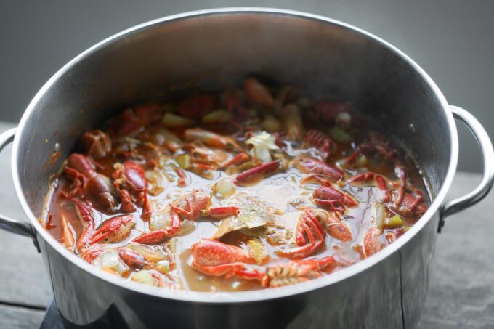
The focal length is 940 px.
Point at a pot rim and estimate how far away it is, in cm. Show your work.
Location: (240, 293)
Edges: (15, 181), (455, 163)
Span in pixels = √((455 - 15)² + (181 - 163)²) = 440 px
True span ≈ 32.0 cm
Distance = focal length · true span / span in pixels = 940 · 32.0 / 440 = 68.4 cm
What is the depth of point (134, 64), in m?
0.989
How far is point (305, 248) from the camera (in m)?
0.824
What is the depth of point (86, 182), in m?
0.918
